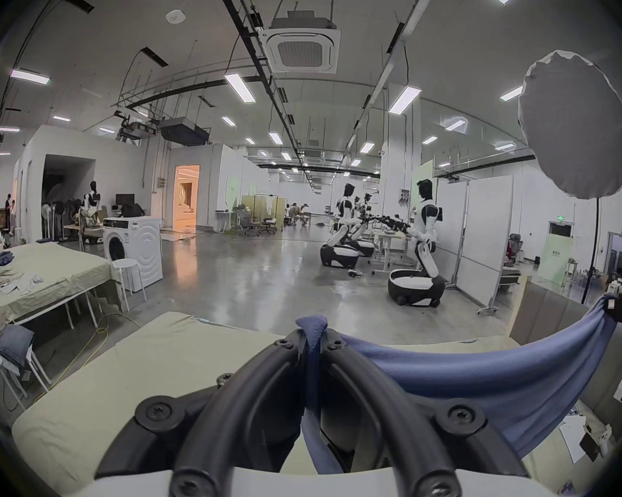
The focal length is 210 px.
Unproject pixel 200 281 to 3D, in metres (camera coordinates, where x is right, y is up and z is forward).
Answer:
(-1.543, -0.465, 2.610)

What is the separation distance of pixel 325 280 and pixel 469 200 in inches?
104.13

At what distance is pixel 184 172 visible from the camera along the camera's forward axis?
6566 mm

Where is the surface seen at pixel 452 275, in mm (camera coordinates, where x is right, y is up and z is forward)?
(2405, -484, 2984)

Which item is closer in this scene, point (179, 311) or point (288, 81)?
point (179, 311)

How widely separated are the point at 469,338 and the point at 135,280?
358.3 centimetres

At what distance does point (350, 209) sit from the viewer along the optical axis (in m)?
3.64

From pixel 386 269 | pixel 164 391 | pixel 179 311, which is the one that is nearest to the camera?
pixel 164 391

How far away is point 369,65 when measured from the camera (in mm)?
3940

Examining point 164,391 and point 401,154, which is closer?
point 164,391

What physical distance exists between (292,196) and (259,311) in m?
6.38

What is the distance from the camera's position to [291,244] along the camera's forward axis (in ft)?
18.93

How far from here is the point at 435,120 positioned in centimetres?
553.6

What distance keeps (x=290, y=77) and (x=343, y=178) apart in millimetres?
4215

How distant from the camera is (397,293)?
92.66 inches

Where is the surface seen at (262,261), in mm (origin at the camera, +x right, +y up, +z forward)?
(-917, -259, 3878)

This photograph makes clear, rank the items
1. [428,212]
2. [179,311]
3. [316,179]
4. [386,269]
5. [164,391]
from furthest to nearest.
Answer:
1. [316,179]
2. [386,269]
3. [428,212]
4. [179,311]
5. [164,391]

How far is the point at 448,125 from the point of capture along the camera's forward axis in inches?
220.27

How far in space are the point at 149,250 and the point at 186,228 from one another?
536.6 cm

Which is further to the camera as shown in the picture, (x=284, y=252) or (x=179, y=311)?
(x=284, y=252)

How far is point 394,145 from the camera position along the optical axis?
5.32 m

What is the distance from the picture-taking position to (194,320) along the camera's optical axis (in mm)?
907

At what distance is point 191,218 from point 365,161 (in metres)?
7.10
